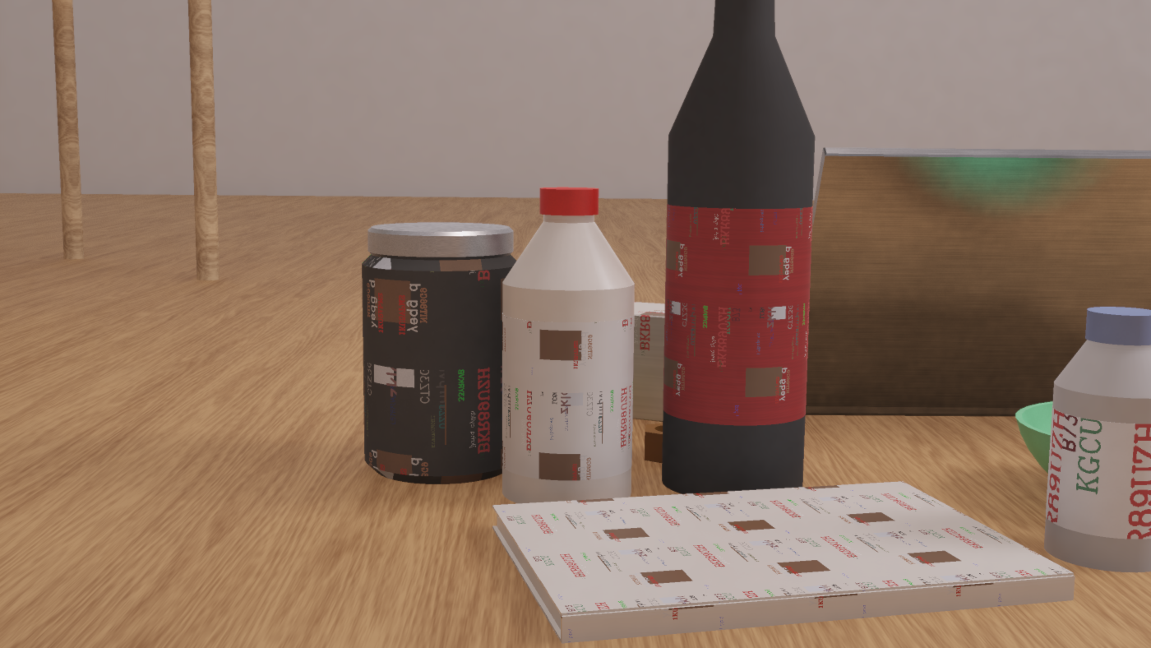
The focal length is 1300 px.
<question>With the book at [763, 560] as zero, what's the depth of the laptop at [966, 273]? I need it in centimeters. Reply in plain English.</question>
<answer>It's 25.8 centimeters deeper.</answer>
<question>the depth at the bottle at [567, 359]? I need it in centimeters. Reply in plain English.</question>
<answer>64.1 centimeters from the camera.</answer>
<question>Please tell me the depth of point [700, 377] as seen from the camera. I need it in centimeters. Reply in plain English.</question>
<answer>Approximately 66.7 centimeters.</answer>
<question>Using depth, how far is the book at [763, 560] from the bottle at [567, 359]? I need it in centimeters. Reply in plain English.</question>
<answer>About 15.2 centimeters.</answer>
<question>Tell me how far it is between the laptop at [966, 273] and point [820, 240]. I need it in centimeters. Reply in plain English.</question>
<answer>Around 9.7 centimeters.</answer>
<question>Distance between point [519, 246] and point [825, 87] please
I need it in centimeters. Reply in plain English.</question>
<answer>About 202.6 centimeters.</answer>
<question>Is point [145, 118] farther from the camera than point [994, 276], or is it the other way around? Reply in plain English.</question>
<answer>Point [145, 118], by depth.</answer>
<question>How far is point [947, 290] from point [700, 377]? I need it in centimeters. Reply in plain English.</question>
<answer>It's about 22.5 centimeters.</answer>
